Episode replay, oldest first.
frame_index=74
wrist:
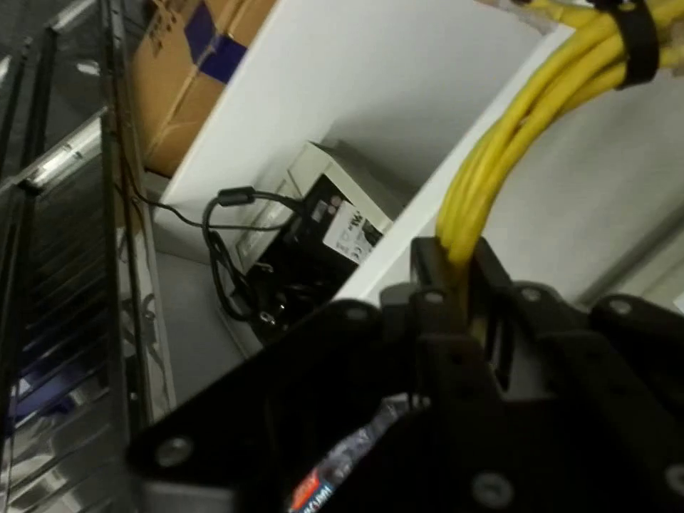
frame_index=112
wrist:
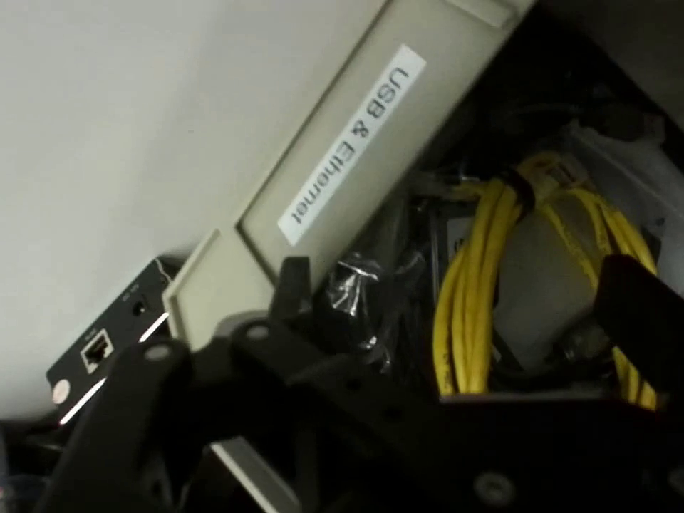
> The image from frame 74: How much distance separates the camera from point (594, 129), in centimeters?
26.7
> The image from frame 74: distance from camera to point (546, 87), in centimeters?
14.8
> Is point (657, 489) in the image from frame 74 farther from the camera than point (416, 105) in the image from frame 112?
No.
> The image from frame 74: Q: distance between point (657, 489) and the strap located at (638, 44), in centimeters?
12.1
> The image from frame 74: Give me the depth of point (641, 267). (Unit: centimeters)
31.0
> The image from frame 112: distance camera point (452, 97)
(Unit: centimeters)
15.9
